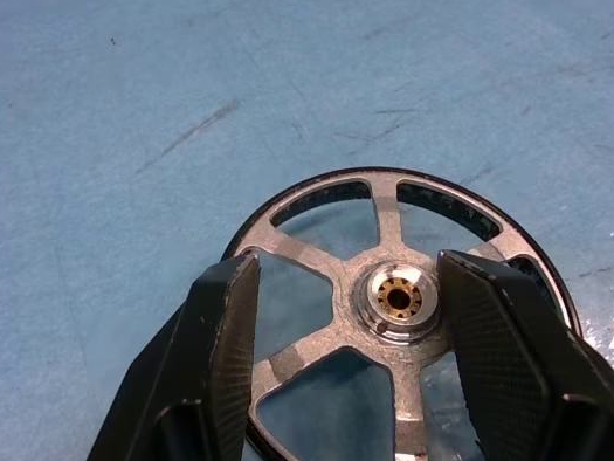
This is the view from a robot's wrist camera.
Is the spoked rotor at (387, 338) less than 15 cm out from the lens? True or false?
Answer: True.
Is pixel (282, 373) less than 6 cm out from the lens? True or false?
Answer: False.
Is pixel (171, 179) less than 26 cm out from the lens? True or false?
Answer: True.
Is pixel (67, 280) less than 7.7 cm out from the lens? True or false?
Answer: False.
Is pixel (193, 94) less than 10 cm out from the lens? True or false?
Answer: False.
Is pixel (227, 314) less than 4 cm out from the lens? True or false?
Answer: False.
